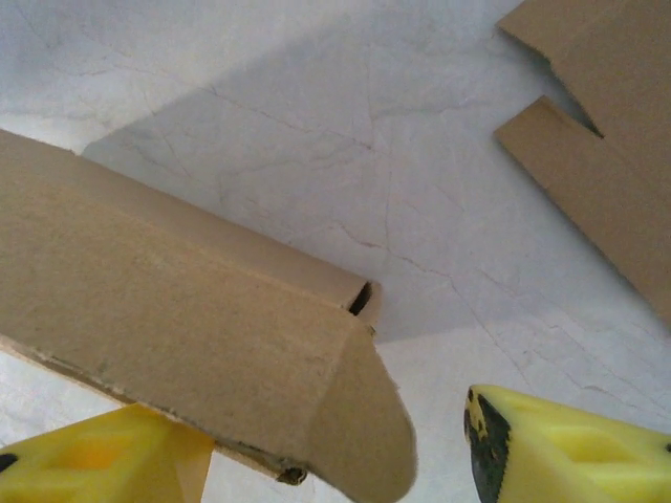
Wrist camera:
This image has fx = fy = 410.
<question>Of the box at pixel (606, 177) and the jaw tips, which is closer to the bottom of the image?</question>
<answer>The jaw tips are closer to the bottom edge than the box at pixel (606, 177).</answer>
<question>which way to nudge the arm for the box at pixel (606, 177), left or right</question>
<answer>The answer is right.</answer>
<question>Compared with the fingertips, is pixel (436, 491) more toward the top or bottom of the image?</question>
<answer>Pixel (436, 491) is closer to the bottom edge than the fingertips.</answer>
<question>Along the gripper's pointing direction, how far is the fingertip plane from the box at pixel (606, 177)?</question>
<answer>Still 132 millimeters.</answer>
